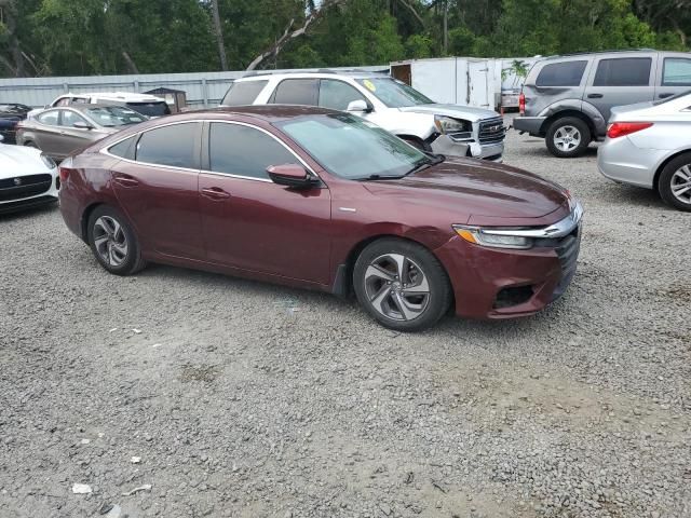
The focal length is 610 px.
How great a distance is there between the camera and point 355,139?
5.08 meters

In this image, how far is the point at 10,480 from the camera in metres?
3.00

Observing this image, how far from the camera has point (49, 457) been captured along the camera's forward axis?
3.16 m

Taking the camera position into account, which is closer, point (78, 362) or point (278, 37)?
point (78, 362)

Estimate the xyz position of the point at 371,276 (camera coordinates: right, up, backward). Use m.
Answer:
(0.19, -0.13, -4.30)

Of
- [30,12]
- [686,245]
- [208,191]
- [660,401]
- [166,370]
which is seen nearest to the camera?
[660,401]

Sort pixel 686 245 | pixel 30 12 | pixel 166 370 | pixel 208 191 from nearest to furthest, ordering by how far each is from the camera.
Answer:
pixel 166 370
pixel 208 191
pixel 686 245
pixel 30 12

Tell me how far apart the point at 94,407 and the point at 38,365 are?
31.4 inches

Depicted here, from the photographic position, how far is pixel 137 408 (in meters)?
3.56

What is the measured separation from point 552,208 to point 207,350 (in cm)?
254

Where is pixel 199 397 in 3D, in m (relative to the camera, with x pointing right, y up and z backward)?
(-0.87, -0.83, -3.65)

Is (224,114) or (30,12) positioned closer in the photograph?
(224,114)

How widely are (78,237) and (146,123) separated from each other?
5.66ft

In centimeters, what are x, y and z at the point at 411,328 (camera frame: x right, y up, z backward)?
(46, -48, -423)

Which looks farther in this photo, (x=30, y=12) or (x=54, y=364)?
(x=30, y=12)

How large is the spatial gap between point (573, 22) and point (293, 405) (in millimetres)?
36849

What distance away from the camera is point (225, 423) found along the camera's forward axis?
3385mm

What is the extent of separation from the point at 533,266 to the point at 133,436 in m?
2.59

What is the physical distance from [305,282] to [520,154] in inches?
352

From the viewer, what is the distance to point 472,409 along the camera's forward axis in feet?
11.1

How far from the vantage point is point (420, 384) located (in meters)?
3.65

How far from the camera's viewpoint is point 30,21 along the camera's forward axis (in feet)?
129

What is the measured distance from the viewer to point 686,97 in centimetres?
715
